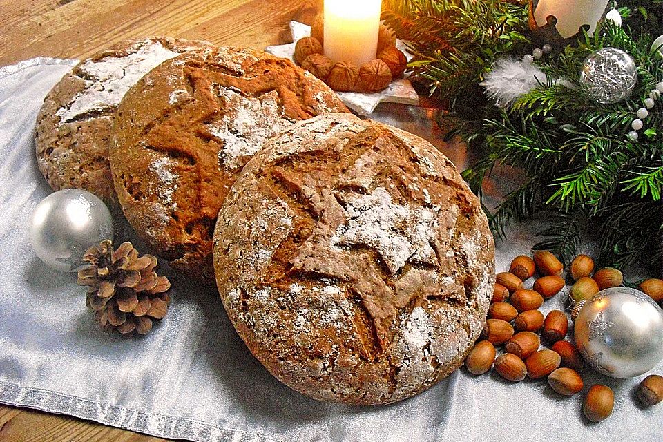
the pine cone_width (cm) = 5.5
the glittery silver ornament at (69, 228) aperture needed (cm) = 6.1
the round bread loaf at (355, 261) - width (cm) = 19.8
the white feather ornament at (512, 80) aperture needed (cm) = 4.8
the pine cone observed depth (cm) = 64.6
